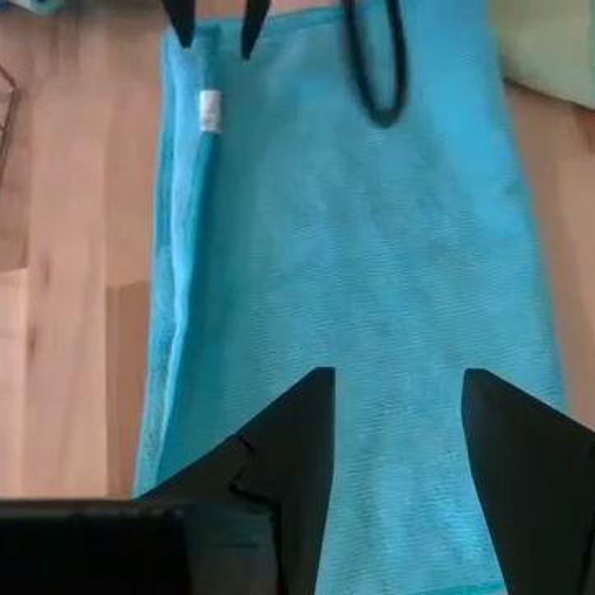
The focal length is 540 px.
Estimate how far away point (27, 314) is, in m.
0.277
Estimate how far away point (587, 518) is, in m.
0.061
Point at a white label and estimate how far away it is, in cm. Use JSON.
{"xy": [210, 96], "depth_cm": 26.9}
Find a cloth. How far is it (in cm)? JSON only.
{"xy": [547, 30], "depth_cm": 28.1}
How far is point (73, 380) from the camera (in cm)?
26.5
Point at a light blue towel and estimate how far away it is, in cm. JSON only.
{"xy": [346, 257], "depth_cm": 26.2}
